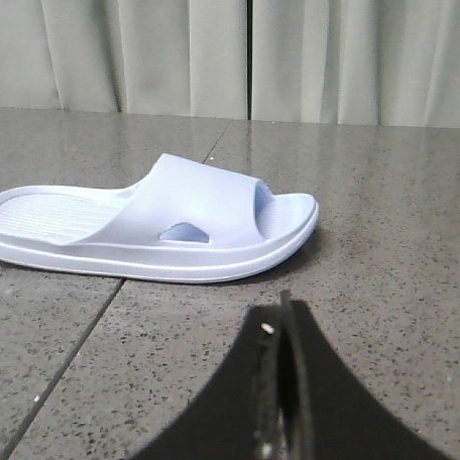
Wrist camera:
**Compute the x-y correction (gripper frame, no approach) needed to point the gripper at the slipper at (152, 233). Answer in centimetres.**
Left 7.7 cm; down 5.4 cm.

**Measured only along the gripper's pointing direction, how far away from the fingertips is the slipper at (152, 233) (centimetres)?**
18.6 cm.

